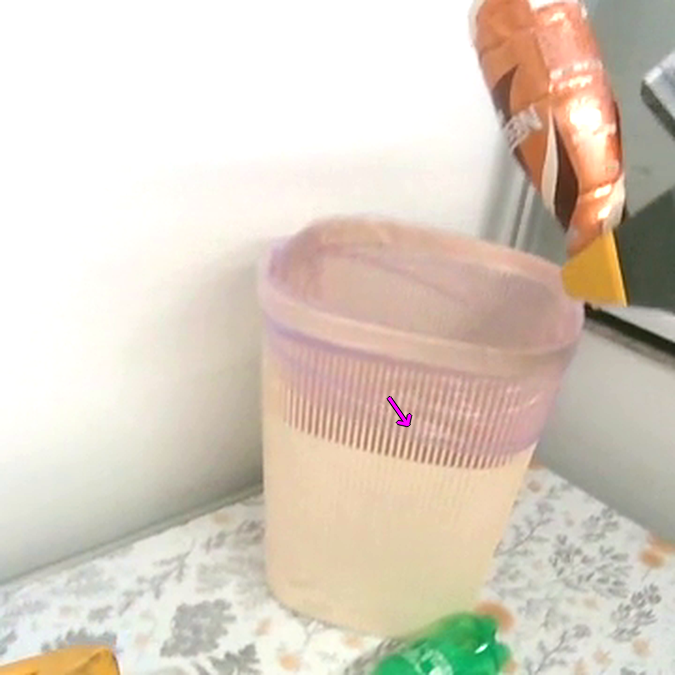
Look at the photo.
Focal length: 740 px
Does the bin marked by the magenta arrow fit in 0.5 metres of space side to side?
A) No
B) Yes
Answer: B) Yes
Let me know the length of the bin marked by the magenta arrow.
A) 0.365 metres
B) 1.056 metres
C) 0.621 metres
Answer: A) 0.365 metres
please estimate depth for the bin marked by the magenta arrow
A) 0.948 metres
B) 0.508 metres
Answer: B) 0.508 metres
